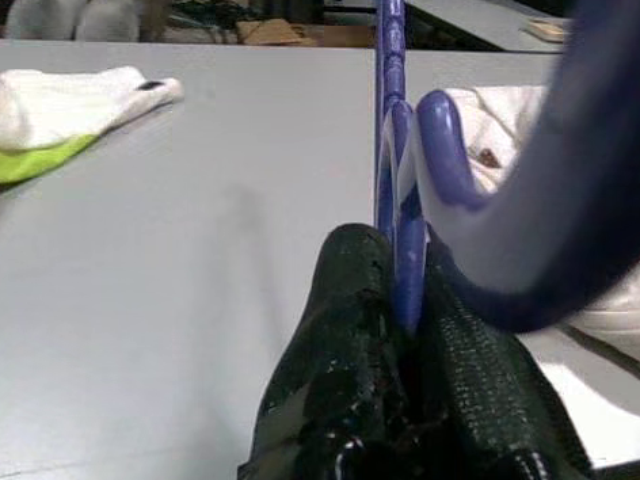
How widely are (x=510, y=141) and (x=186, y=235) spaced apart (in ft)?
1.06

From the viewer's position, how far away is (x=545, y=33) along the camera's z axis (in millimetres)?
996

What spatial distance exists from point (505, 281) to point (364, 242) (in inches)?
1.05

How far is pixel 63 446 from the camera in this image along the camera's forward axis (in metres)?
0.23

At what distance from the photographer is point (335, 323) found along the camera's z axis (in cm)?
6.9

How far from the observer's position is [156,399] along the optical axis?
0.826 ft

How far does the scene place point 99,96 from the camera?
534 millimetres

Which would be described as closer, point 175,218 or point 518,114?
point 175,218

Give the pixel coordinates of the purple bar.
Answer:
[389,99]

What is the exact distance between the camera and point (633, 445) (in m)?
0.25

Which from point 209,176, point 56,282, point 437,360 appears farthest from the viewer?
point 209,176

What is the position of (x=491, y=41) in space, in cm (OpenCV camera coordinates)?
(30.9, -35.8, 95.6)

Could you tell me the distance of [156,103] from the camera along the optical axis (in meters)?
0.54

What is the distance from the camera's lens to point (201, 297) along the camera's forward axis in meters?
0.31

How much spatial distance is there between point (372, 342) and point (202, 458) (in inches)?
7.38

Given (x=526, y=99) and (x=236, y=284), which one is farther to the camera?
(x=526, y=99)

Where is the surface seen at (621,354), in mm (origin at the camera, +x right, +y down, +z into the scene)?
(164, 62, 293)

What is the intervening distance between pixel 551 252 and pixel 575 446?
0.02 metres
